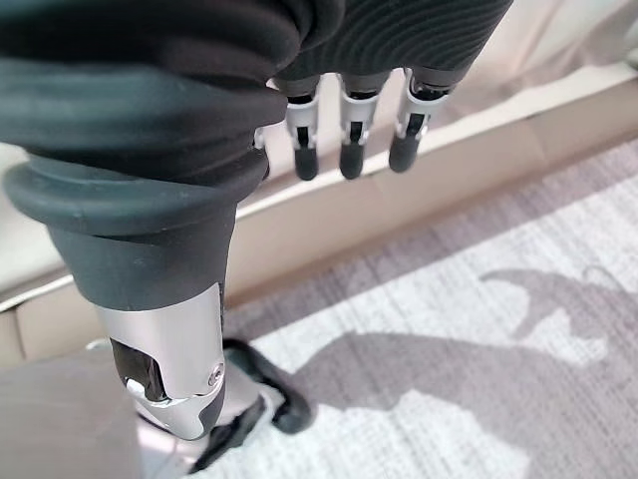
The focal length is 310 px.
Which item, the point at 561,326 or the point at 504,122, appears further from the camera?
the point at 561,326

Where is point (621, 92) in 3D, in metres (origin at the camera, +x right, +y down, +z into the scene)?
(0.451, -0.230, 0.438)

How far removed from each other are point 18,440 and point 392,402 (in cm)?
52.4

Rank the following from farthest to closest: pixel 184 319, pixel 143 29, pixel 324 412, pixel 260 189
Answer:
pixel 324 412 → pixel 260 189 → pixel 184 319 → pixel 143 29

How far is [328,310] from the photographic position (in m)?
0.582

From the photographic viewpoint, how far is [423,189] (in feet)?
1.328

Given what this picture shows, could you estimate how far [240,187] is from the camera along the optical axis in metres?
0.060

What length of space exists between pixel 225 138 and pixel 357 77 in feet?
0.263

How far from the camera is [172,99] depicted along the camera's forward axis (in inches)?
1.68

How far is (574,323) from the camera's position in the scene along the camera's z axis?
58.8cm

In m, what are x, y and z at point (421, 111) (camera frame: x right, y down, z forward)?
(0.053, -0.064, 0.142)

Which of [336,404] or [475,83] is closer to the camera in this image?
[475,83]

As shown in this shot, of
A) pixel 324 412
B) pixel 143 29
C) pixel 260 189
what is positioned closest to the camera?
pixel 143 29

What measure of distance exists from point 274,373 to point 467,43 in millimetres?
536

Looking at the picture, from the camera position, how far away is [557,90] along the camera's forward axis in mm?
429

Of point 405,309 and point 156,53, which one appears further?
point 405,309

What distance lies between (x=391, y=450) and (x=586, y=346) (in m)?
0.409

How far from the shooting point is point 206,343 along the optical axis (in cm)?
7.3

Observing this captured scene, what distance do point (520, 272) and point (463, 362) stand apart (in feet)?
0.709

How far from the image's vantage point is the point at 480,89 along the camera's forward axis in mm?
376

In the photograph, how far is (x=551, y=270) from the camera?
61.8 cm

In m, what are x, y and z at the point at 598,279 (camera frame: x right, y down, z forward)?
(0.577, 0.050, 0.614)

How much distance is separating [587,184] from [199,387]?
35.08 inches
